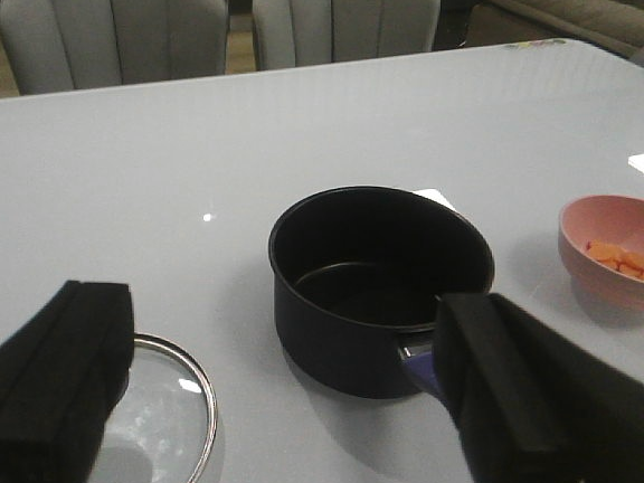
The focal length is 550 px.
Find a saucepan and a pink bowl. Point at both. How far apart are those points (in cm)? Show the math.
Saucepan: at (365, 257), depth ≈ 52.0 cm
Pink bowl: at (607, 218), depth ≈ 52.3 cm
Difference across the image ≈ 23.2 cm
Depth difference = 52.3 − 52.0 = 0.3 cm
Total distance = √(difference across the image² + depth difference²) = √(23.2² + 0.3²) = 23.2 cm
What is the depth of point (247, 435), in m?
0.388
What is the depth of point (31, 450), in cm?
6.9
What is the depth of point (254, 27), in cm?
125.9
